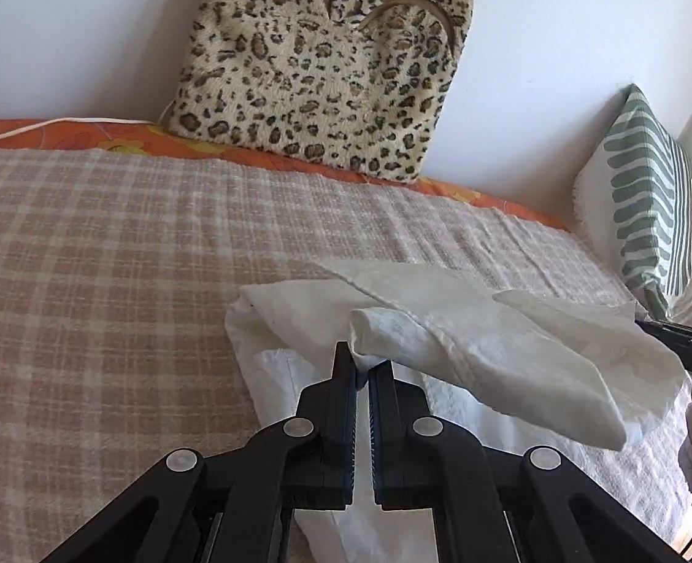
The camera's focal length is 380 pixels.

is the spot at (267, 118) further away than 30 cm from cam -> Yes
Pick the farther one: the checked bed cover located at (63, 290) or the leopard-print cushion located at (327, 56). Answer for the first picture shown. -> The leopard-print cushion
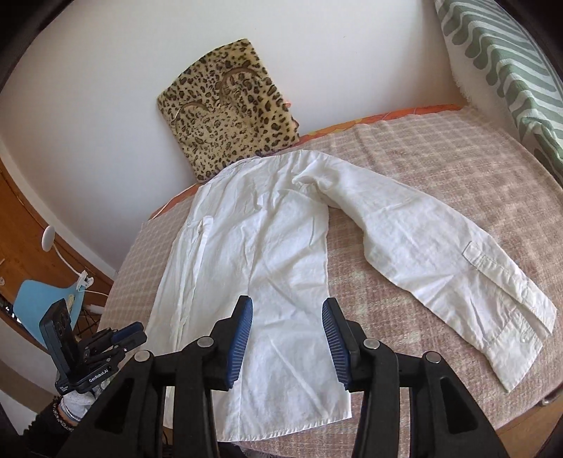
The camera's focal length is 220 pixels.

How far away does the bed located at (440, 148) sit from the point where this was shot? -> About 29.9 cm
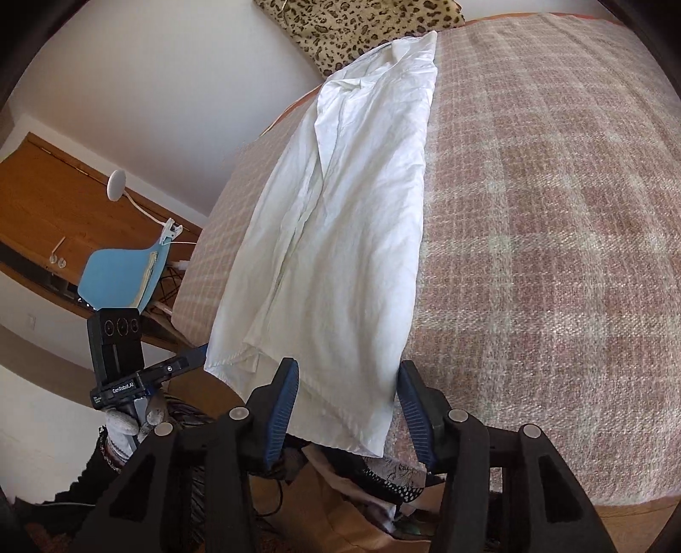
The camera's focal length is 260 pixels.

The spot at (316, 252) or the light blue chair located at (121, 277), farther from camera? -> The light blue chair located at (121, 277)
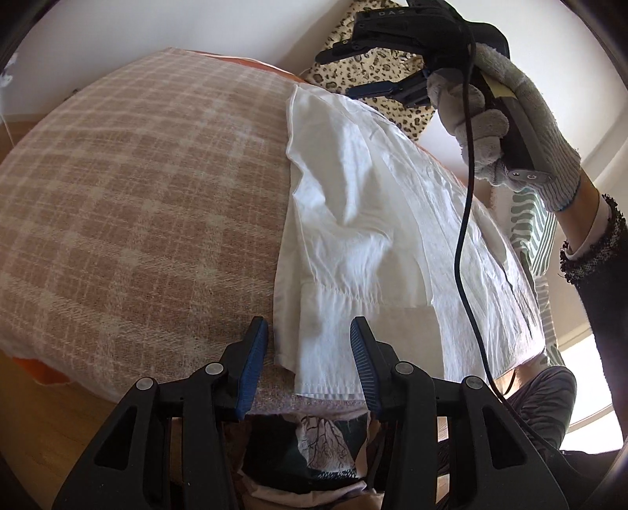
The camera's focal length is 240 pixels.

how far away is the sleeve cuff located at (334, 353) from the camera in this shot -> About 12.2 cm
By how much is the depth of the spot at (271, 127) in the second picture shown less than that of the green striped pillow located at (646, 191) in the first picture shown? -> 14.4 cm
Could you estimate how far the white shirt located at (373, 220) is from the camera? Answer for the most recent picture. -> About 20.4 cm
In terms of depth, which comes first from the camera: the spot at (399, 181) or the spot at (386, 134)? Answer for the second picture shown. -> The spot at (399, 181)
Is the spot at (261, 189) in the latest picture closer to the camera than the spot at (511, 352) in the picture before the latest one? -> No
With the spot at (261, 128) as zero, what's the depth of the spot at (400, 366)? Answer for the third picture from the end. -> About -45.7 cm
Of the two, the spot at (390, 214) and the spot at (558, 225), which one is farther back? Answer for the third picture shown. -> The spot at (390, 214)
